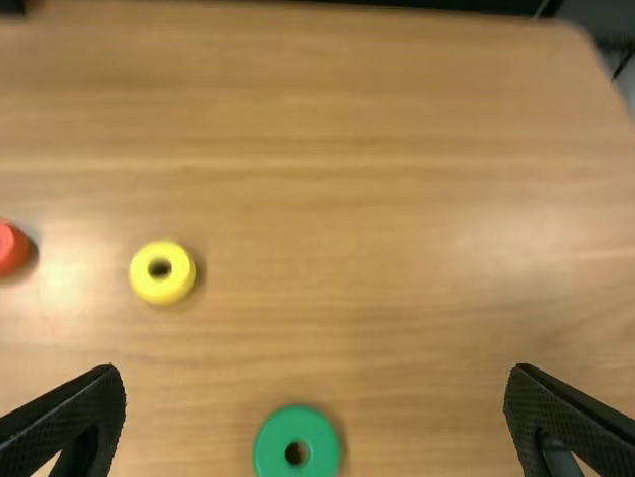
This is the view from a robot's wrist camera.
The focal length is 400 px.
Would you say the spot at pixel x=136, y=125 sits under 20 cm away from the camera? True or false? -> False
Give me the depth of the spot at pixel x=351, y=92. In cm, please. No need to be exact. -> 41 cm
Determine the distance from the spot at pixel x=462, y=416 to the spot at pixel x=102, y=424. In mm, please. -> 273 mm
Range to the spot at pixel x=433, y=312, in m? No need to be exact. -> 0.32 m
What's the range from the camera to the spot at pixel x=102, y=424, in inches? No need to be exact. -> 3 in
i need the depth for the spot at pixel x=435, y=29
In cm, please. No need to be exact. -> 47 cm
